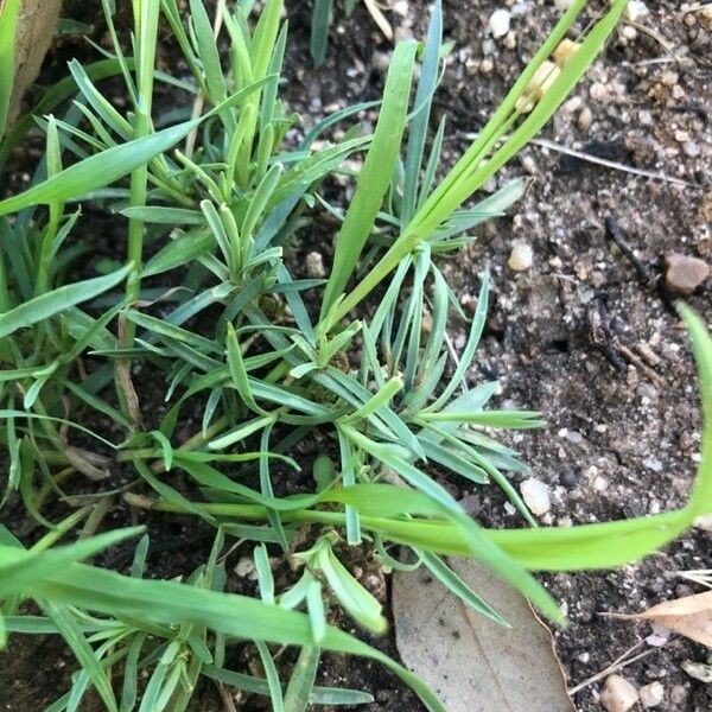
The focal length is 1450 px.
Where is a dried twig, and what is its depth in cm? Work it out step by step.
Location: (614, 667)
Opposite edges: (569, 693), (661, 646)
Span in pixels = sqrt((661 - 569)**2 + (693 - 646)**2) = 103 px
True span ~ 2.5 cm
Depth = focal length * true span / span in pixels = 1450 * 2.5 / 103 = 35.2 cm
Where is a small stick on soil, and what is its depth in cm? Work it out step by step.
Location: (612, 164)
Opposite edges: (532, 141), (701, 189)
Span in pixels = sqrt((701 - 532)**2 + (189 - 141)**2) = 176 px
True span ~ 4.5 cm
Depth = focal length * true span / span in pixels = 1450 * 4.5 / 176 = 37.1 cm
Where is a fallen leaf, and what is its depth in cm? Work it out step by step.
Location: (476, 644)
Opposite edges: (393, 587), (571, 711)
Span in pixels = sqrt((571 - 393)**2 + (711 - 587)**2) = 217 px
True span ~ 5.1 cm
Depth = focal length * true span / span in pixels = 1450 * 5.1 / 217 = 34.1 cm
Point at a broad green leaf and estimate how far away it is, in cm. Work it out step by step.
Location: (374, 173)
Opposite edges: (322, 316), (414, 43)
Span in pixels = sqrt((414 - 322)**2 + (316 - 43)**2) = 288 px
True span ~ 6.1 cm
Depth = focal length * true span / span in pixels = 1450 * 6.1 / 288 = 30.7 cm
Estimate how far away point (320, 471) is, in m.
0.338
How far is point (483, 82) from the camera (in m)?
0.378
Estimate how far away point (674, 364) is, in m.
0.361
